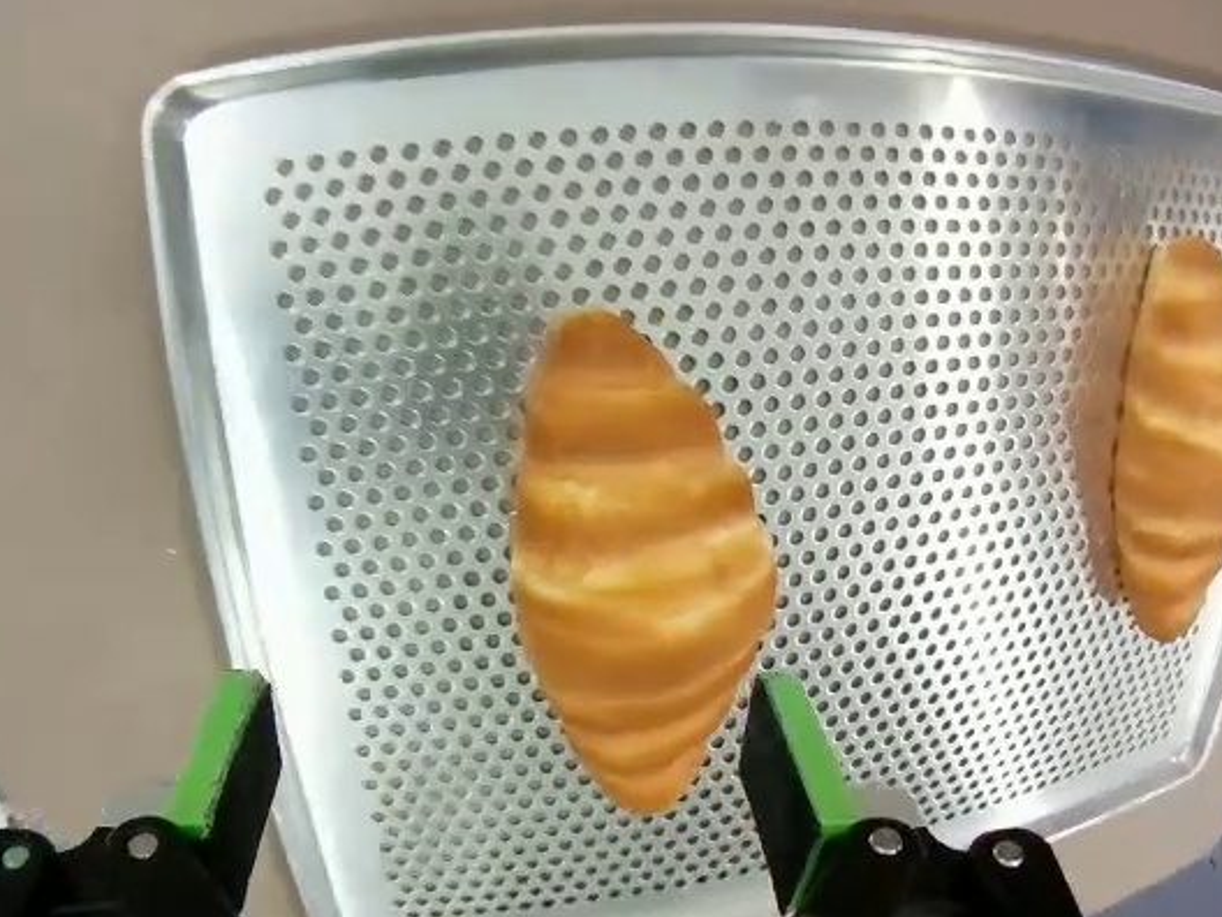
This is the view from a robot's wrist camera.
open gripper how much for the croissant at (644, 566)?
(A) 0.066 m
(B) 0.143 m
(A)
